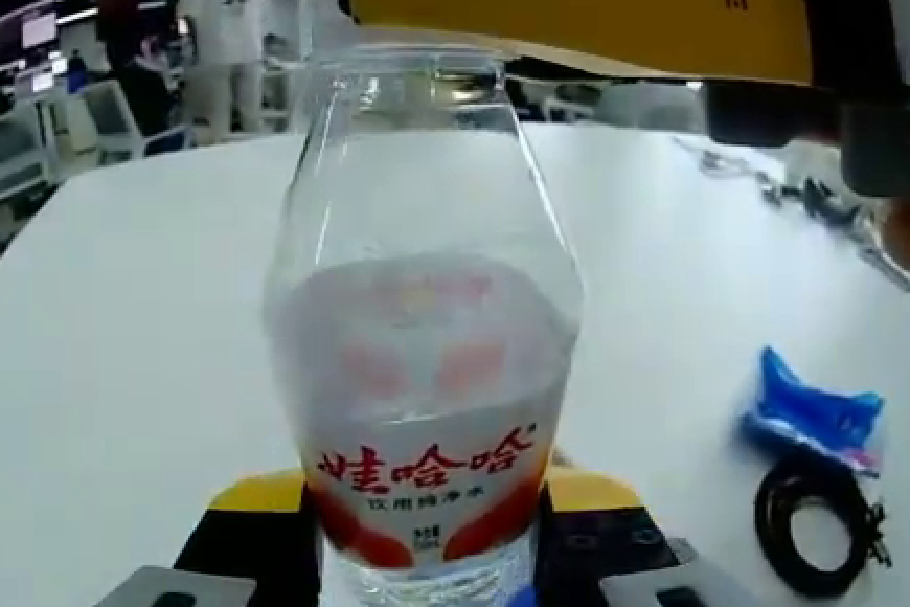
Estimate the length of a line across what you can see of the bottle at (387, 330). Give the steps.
True size: about 5.3 cm
Edge pixels: (266, 306), (568, 366)
Size in the image = sqrt((568 - 266)^2 + (366 - 306)^2) = 308 px
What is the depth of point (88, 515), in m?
0.180
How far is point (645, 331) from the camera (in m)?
0.354
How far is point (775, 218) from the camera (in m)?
0.670
